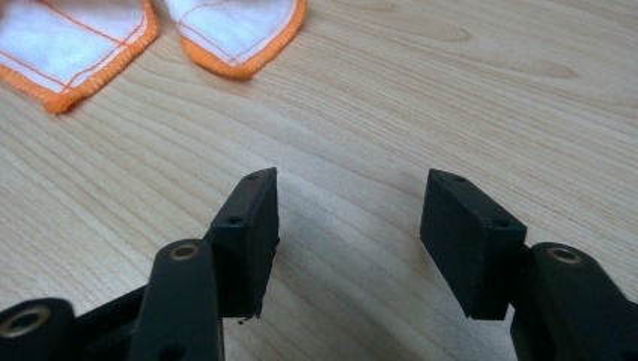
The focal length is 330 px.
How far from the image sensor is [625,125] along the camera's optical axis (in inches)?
5.29

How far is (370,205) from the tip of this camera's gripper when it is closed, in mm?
13

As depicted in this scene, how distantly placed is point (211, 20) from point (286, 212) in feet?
0.34

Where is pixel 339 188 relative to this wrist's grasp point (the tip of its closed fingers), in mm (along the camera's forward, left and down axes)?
(11, 1, -3)

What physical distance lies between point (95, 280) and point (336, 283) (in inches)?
3.15

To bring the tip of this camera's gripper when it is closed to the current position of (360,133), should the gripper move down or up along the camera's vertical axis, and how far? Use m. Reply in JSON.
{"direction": "up", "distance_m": 0.026}

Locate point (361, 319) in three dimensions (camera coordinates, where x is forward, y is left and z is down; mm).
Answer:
(100, -13, 43)

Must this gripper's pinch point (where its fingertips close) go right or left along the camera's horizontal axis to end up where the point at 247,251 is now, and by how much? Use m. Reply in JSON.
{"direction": "left", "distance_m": 0.024}

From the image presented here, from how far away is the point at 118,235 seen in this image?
0.12 metres

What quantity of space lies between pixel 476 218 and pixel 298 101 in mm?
96

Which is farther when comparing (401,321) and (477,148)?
(477,148)

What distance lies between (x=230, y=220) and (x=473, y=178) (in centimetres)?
9.5

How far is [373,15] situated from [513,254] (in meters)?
0.15

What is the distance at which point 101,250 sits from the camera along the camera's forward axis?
113 millimetres

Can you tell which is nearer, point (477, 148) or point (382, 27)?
point (477, 148)

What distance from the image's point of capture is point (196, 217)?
0.12 metres

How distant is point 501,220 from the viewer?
0.07 m

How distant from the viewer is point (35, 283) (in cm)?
10.8

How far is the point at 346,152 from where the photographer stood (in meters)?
0.13

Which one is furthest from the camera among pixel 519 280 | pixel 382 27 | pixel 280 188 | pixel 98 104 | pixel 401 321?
pixel 382 27

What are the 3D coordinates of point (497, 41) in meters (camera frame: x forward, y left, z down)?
(0.161, -0.089, -0.069)

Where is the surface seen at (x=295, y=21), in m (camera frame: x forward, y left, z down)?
(0.166, 0.012, -0.081)

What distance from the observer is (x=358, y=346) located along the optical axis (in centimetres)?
9.7

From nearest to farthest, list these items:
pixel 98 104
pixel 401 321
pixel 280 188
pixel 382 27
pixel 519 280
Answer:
pixel 519 280 → pixel 401 321 → pixel 280 188 → pixel 98 104 → pixel 382 27

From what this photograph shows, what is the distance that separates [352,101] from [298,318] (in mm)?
91

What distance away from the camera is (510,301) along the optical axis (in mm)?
69
